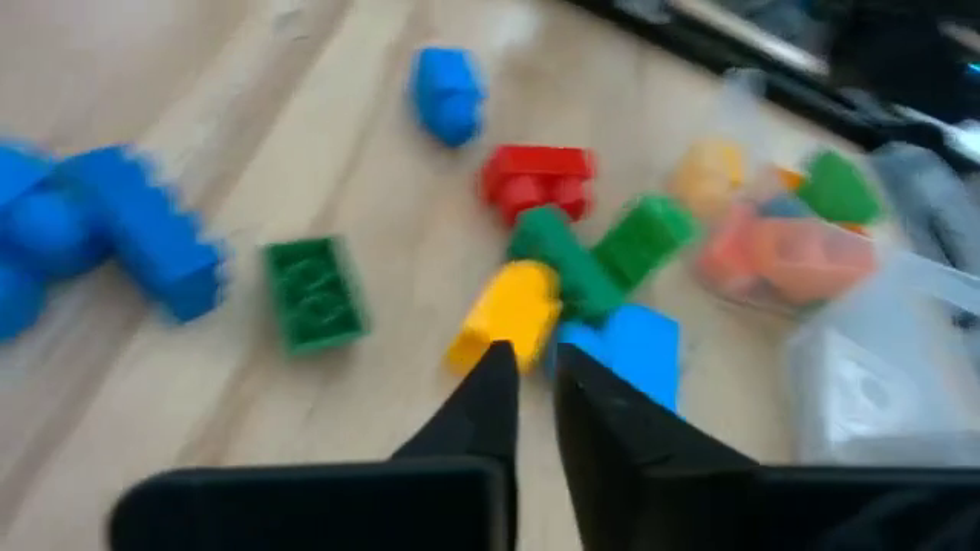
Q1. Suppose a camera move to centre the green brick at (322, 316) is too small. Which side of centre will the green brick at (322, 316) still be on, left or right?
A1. Left

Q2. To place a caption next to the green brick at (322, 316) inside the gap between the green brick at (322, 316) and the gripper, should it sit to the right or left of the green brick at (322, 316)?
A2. Right

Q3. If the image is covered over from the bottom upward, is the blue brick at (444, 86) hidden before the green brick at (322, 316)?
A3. No

